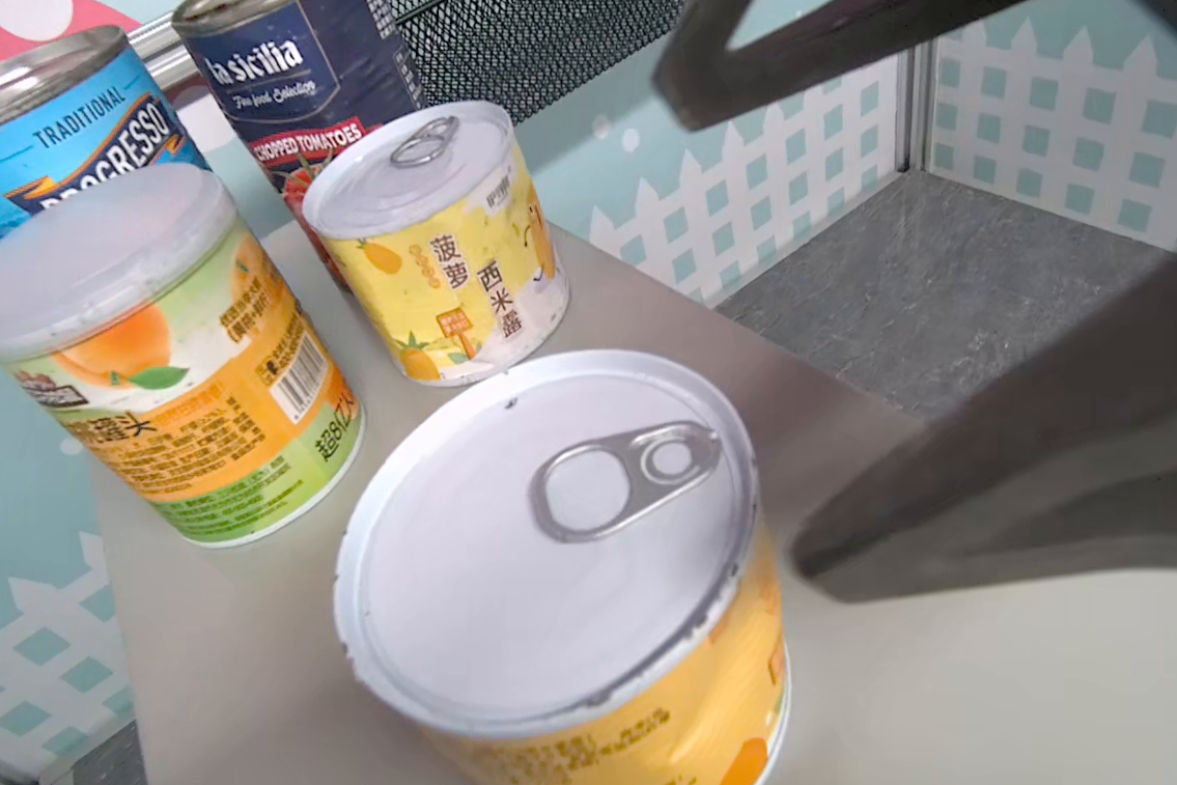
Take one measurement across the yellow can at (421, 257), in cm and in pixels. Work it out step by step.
True size: about 6.9 cm
Edge pixels: (353, 292), (538, 199)
Size in pixels = sqrt((538 - 353)^2 + (292 - 199)^2) = 207 px
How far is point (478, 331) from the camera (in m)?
0.24
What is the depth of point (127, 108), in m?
0.23
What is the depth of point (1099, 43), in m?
0.69
